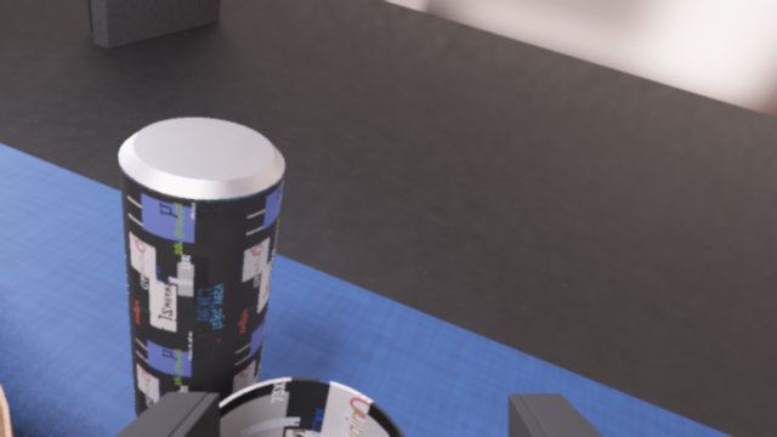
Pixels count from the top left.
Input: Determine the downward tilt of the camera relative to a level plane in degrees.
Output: 32°
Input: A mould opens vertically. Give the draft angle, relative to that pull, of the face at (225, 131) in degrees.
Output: 90°
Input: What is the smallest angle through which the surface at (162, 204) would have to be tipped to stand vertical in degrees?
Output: 0°
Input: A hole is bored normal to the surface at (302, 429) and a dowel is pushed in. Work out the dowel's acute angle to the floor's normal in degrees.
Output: 84°
